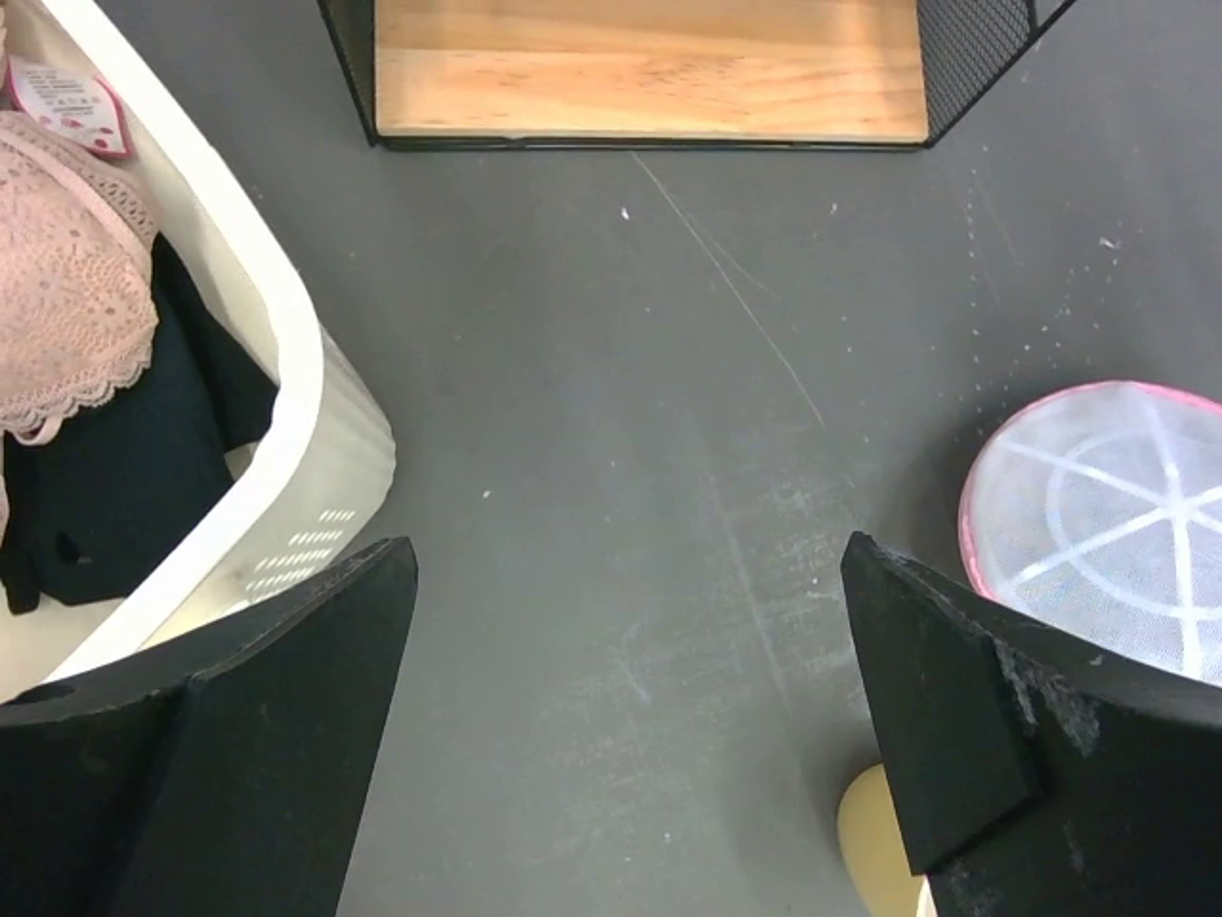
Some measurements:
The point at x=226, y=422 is 2.2 cm above the table.
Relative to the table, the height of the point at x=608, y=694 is 0.0 cm.
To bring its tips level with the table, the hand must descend 21.9 cm.
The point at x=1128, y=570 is 9.1 cm above the table.
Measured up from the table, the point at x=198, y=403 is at 4.6 cm.
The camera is 36.8 cm above the table.
